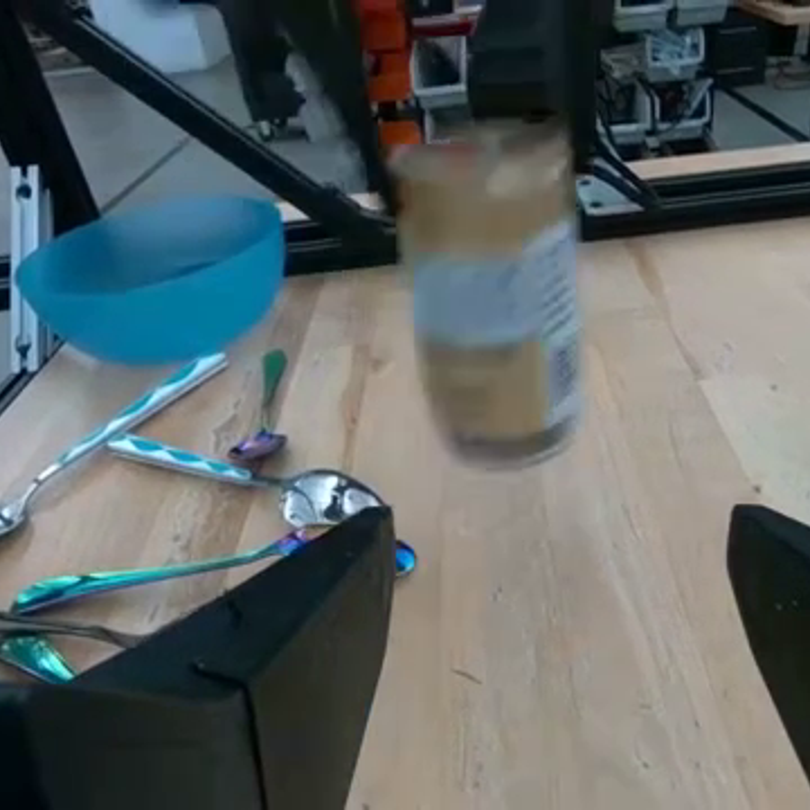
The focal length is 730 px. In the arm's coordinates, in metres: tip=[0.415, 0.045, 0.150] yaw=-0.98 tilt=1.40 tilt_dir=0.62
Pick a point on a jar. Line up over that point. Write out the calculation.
Jar: at (498, 284)
Going straight down, the gripper lands: below the image
Gap right in the image: about -0.010 m
Gap up in the image: about 0.133 m
Image right, in the arm's axes = (cos(yaw), sin(yaw)) = (cos(-0.98), sin(-0.98)) = (0.557, -0.830)
Image up, in the arm's axes = (-sin(yaw), cos(yaw)) = (0.830, 0.557)
Move = gap right * image right + gap up * image up = -0.010 * (0.557, -0.830) + 0.133 * (0.830, 0.557) = (0.105, 0.082) m
Target = tip + move = (0.415, 0.045) + (0.105, 0.082) = (0.520, 0.127) m
Length of the move = sqrt(0.105^2 + 0.082^2) = 0.133 m
Already lined up (within 0.02 m)? 0.133 >= 0.02, so no
